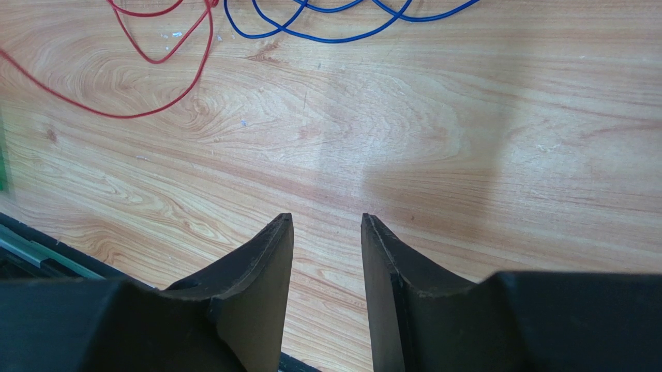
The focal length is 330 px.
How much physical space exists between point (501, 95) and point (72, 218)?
0.39m

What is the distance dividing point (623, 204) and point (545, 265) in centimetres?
4.0

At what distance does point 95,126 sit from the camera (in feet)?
0.94

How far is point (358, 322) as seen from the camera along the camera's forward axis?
207 millimetres

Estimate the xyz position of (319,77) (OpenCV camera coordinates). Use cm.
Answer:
(-0.4, -6.0, 18.5)

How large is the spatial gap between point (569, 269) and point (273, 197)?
16.2 cm

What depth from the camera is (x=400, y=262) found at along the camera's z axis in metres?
0.09

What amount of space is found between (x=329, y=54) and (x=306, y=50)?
0.046ft

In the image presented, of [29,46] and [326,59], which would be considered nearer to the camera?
[326,59]

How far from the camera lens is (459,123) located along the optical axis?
0.16 m

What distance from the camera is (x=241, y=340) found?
6.3 centimetres

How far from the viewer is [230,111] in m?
0.22

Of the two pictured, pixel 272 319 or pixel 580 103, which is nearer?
pixel 272 319

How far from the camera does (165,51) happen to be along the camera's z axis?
232 millimetres

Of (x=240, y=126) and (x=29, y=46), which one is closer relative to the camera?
(x=240, y=126)

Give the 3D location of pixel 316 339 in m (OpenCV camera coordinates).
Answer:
(-0.007, 0.104, 0.225)

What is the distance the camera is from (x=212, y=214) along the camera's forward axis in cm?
24.4
